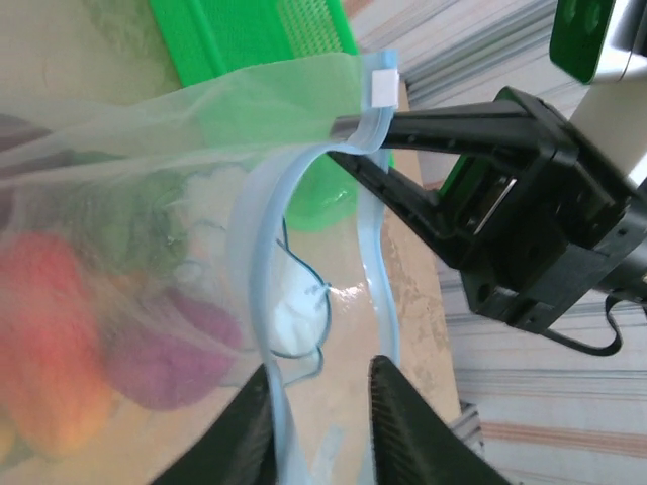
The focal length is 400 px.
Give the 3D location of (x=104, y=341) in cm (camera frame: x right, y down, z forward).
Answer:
(-15.5, 7.3, 28.2)

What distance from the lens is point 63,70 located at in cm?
34.0

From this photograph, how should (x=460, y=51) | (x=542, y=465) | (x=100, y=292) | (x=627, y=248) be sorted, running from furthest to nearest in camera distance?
(x=460, y=51) → (x=542, y=465) → (x=100, y=292) → (x=627, y=248)

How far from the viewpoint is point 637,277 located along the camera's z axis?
0.163m

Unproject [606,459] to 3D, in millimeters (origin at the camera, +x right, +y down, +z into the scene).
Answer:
(492, 377, 670)

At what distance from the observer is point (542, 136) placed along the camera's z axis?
0.142 m

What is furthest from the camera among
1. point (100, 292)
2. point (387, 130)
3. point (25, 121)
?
point (25, 121)

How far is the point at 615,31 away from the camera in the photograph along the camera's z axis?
126 mm

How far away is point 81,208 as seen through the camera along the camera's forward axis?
275 millimetres

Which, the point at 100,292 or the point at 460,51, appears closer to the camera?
the point at 100,292

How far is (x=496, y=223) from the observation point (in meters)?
0.159

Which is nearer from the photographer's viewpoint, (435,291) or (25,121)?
(25,121)

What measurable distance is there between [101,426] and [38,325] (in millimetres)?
91

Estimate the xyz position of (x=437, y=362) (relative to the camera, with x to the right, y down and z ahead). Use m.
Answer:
(0.220, 0.228, 0.733)

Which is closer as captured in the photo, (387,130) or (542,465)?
(387,130)

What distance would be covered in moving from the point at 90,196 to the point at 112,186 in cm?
1.6

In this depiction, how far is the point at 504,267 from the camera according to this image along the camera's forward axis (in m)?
0.158

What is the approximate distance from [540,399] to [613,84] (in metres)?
0.757

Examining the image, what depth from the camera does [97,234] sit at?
279 mm

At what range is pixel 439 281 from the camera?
0.882 metres

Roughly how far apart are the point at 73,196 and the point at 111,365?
0.125 metres

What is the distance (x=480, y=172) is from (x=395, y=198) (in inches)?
1.47

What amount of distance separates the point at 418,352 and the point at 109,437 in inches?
20.34
